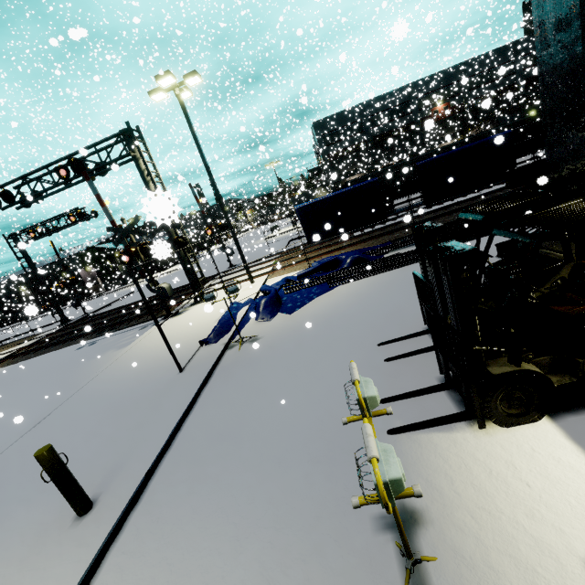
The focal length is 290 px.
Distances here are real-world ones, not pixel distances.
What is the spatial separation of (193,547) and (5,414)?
11.3m

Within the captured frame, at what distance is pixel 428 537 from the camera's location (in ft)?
8.98

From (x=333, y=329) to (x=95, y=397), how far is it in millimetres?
6969

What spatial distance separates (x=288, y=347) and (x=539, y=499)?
5325 millimetres

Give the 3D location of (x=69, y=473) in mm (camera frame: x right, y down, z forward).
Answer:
(-3170, 2573, 4148)

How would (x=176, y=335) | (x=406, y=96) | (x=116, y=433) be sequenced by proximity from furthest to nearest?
(x=406, y=96) → (x=176, y=335) → (x=116, y=433)

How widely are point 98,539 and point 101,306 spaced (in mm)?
32469

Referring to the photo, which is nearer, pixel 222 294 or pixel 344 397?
pixel 344 397

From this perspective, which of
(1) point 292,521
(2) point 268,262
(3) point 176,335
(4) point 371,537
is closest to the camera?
(4) point 371,537

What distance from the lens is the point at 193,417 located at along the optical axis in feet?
19.5

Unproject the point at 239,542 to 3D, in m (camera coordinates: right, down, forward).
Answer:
(-0.60, 2.80, 3.27)

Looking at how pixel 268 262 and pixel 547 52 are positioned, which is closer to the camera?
pixel 547 52

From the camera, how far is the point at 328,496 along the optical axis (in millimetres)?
3420

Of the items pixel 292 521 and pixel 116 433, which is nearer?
pixel 292 521

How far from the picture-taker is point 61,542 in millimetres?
3910

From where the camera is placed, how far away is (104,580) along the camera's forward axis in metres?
3.38

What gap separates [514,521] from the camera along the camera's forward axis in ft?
8.63

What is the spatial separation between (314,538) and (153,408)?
15.9 ft

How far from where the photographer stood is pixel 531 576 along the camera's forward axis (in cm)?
228

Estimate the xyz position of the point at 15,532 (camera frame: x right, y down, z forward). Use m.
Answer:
(-4.15, 3.59, 4.38)

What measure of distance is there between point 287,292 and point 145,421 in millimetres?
6895

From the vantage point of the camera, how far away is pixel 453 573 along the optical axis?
8.02 ft

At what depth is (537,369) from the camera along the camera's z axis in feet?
10.8
